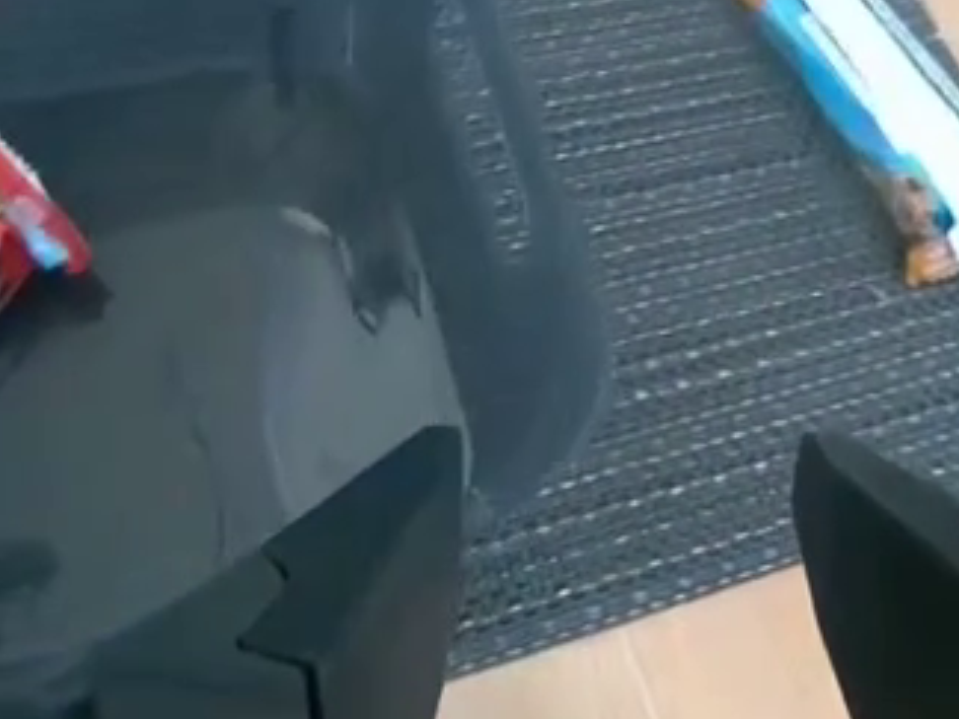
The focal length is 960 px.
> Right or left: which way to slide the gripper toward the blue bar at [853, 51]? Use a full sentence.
The blue bar at [853, 51] is positioned to the gripper's right.
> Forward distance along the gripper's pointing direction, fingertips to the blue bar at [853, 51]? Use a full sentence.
Along the gripper's pointing direction, the blue bar at [853, 51] lies ahead of the fingertips by 15.7 centimetres.
